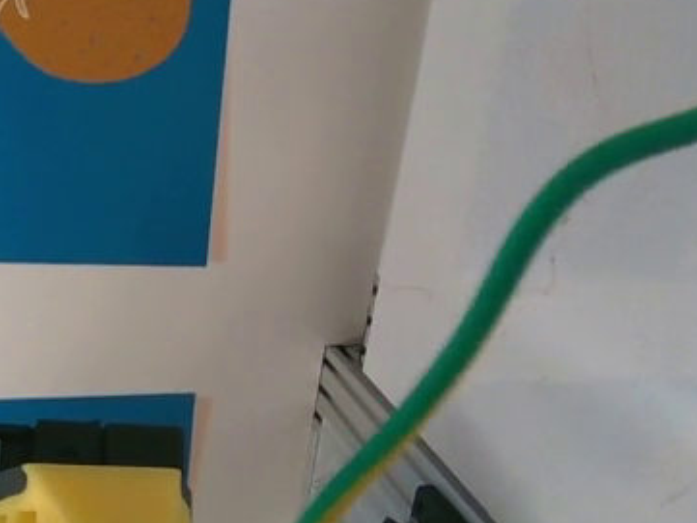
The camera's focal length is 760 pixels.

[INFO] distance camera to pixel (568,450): 16 inches
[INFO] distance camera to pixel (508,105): 19 inches
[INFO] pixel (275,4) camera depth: 24 inches
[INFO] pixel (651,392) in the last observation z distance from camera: 14 inches
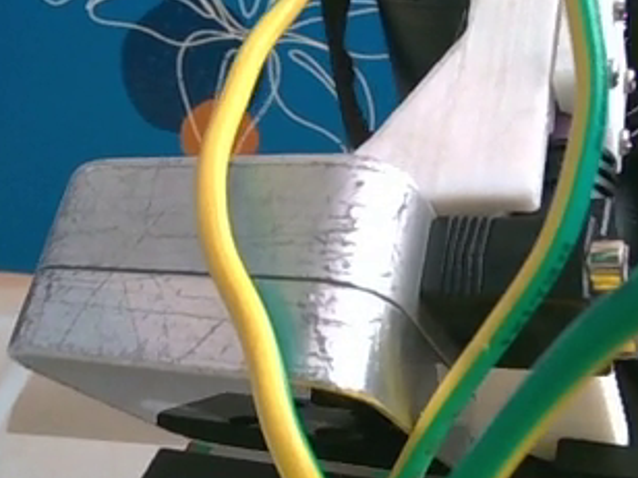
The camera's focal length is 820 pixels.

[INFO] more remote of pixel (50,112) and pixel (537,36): pixel (50,112)
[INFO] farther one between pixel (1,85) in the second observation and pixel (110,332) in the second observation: pixel (1,85) in the second observation
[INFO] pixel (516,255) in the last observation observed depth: 3 inches
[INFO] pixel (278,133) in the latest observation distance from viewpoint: 25 inches
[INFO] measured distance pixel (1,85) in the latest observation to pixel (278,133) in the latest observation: 9 inches
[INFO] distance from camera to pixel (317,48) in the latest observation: 24 inches
